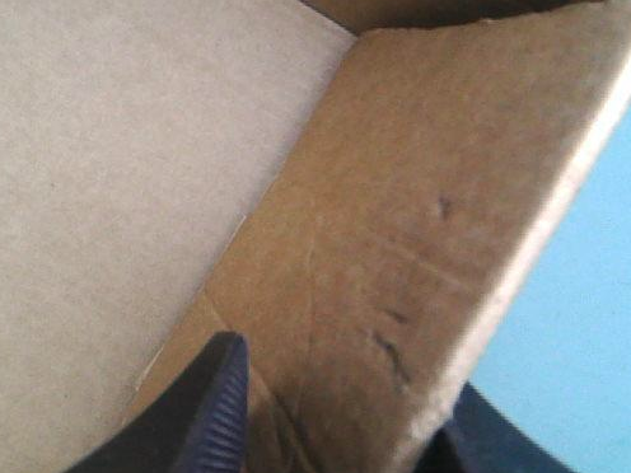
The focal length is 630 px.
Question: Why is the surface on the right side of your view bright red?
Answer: The surface on the right is actually blue, not red.

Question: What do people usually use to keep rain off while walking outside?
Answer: An umbrella or a raincoat.

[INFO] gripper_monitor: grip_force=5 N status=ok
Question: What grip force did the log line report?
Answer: The log reported a grip force of 5 N.

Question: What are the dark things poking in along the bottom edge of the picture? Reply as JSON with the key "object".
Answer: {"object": "gripper fingers"}

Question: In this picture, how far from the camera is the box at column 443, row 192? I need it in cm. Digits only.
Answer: 10.5

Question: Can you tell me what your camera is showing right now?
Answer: I see a close-up of the inside of a brown cardboard box, with a blue surface outside it on the right and my dark gripper fingers at the bottom.

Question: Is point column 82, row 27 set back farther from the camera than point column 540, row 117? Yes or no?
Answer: Yes

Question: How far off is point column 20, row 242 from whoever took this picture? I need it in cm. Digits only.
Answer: 18.6

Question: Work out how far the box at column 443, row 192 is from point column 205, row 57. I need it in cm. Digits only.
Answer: 10.8

